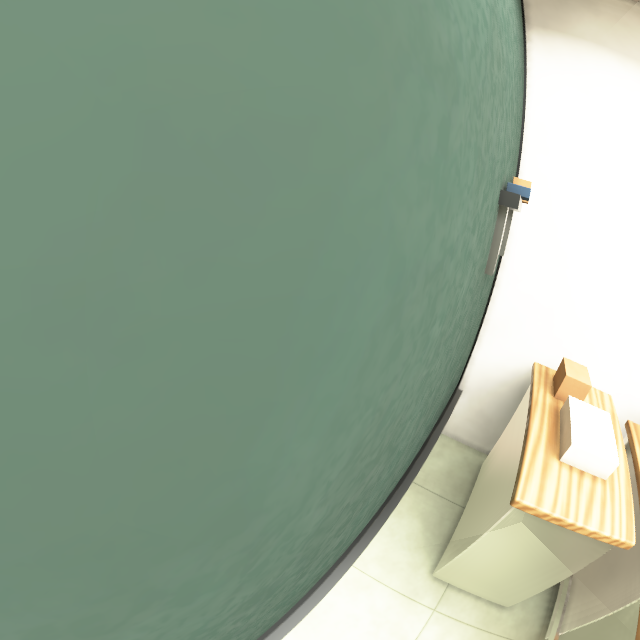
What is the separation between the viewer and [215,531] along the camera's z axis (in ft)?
0.445

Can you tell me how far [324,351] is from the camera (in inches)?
6.32

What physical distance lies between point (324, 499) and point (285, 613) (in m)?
0.660

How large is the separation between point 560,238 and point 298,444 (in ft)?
4.851

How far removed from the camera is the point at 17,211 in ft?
0.119

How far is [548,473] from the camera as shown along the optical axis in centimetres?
63.8

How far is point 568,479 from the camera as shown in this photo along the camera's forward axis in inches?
23.71

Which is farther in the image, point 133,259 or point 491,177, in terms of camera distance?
point 491,177

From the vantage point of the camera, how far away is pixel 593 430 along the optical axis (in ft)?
2.214

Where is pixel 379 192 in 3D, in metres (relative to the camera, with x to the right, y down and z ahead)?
(0.032, -0.069, 0.149)

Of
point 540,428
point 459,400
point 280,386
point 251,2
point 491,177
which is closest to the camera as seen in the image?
point 251,2

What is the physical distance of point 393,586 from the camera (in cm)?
90.3

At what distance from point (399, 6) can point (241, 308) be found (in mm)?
187

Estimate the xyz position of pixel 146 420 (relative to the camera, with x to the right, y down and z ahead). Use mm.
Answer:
(-57, 33, 83)

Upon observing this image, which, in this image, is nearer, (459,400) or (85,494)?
(85,494)

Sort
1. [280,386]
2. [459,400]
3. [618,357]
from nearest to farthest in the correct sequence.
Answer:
[280,386] → [618,357] → [459,400]

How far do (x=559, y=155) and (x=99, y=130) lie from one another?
5.171 feet

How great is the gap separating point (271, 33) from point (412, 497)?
1.723 m

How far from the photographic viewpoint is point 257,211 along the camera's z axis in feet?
0.302

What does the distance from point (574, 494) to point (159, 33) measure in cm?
111.4

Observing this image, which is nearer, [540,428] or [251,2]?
[251,2]

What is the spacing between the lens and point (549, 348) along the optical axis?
1.203 meters

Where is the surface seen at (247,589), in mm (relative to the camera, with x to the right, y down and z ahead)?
(-76, 284, 218)
